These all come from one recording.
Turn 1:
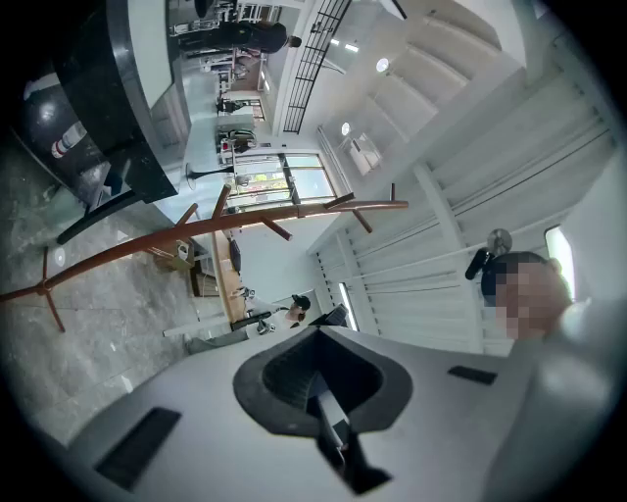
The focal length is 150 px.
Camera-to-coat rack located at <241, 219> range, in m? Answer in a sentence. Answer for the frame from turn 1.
The distance from the camera to the coat rack located at <241, 219> is 0.34 m.

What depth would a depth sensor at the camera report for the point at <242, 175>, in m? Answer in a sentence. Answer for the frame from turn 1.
The distance from the camera to the point at <242, 175> is 2.27 m.

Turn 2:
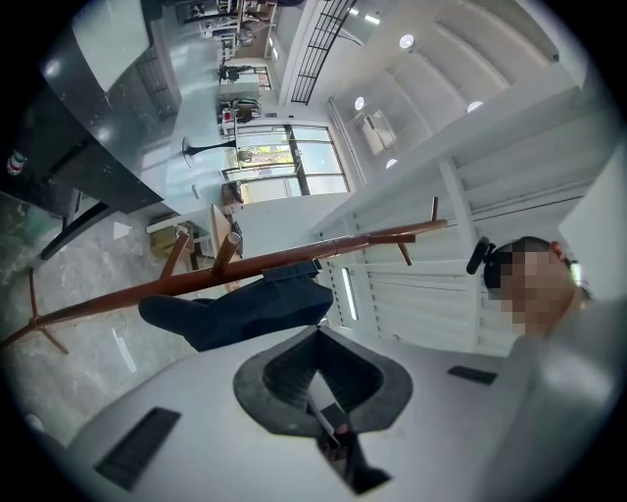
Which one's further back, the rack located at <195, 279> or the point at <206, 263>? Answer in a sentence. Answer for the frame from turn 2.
Ranking the rack located at <195, 279> and the point at <206, 263> by depth, the farther comes out as the point at <206, 263>.

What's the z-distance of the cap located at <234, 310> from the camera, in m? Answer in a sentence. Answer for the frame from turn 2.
The cap located at <234, 310> has a depth from the camera of 0.18 m.

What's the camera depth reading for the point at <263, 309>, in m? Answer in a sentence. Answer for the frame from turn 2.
The point at <263, 309> sits 0.19 m from the camera.

